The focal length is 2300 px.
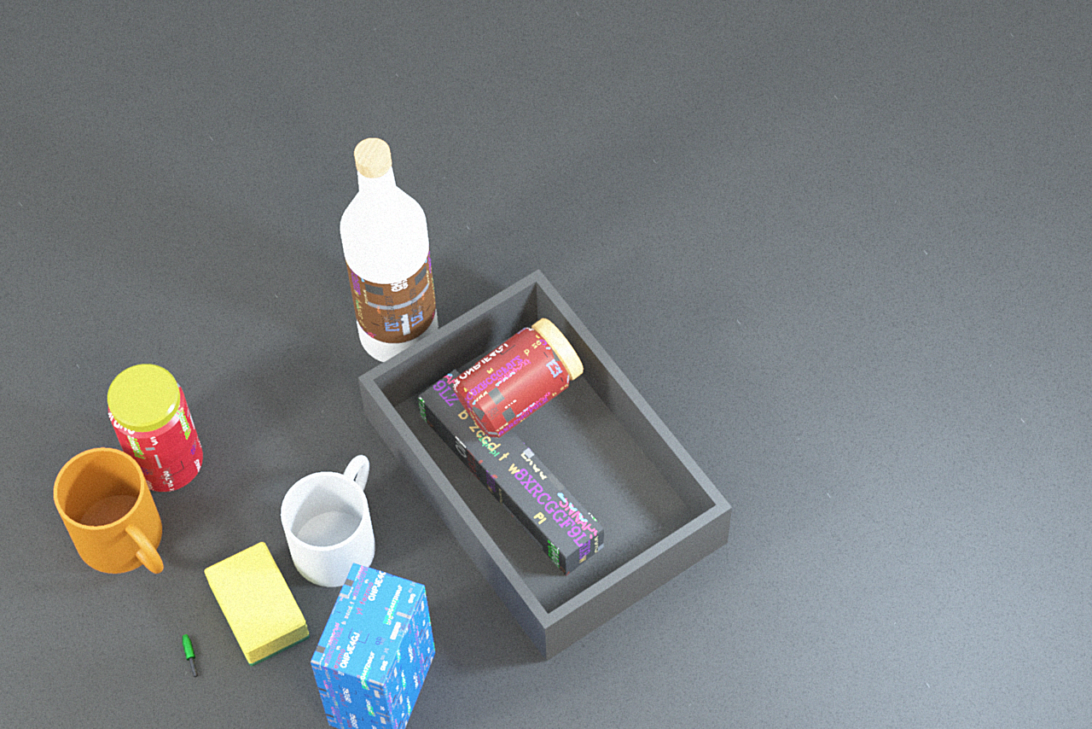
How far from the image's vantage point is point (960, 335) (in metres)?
2.186

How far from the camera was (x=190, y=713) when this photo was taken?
6.618 ft

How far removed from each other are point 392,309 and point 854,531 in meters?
0.467

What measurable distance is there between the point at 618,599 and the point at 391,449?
0.268 m

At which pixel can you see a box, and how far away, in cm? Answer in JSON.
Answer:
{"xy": [515, 480], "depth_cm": 207.2}

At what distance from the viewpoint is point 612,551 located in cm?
208.1

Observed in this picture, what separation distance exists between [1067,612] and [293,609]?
2.258ft

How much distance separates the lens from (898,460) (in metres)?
2.123

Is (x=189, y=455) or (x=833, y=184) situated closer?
(x=189, y=455)

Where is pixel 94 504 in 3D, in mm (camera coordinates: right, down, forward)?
(-416, 128, 2112)

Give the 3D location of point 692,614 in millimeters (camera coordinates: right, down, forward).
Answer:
(131, 223, 2054)

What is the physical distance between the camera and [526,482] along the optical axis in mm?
2070

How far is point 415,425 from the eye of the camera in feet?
7.044

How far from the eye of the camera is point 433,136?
7.571 feet

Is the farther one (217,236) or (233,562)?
(217,236)

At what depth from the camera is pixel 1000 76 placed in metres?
2.330

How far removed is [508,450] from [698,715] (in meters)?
0.295

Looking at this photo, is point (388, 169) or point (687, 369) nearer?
point (388, 169)
